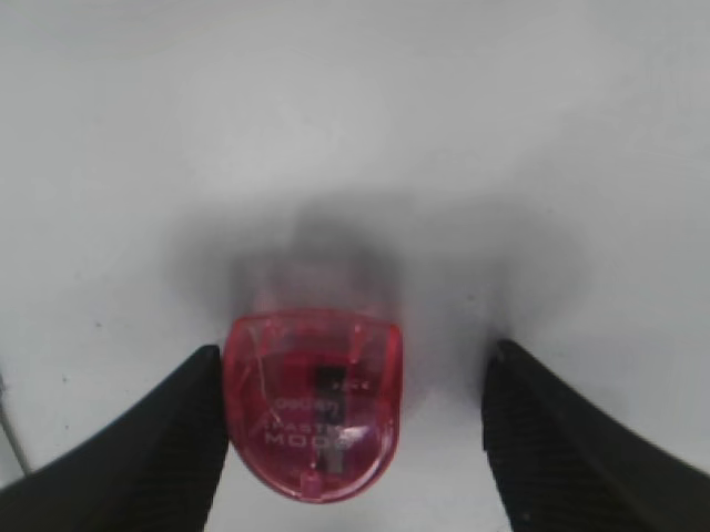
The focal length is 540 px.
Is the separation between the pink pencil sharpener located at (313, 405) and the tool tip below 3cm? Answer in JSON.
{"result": true}
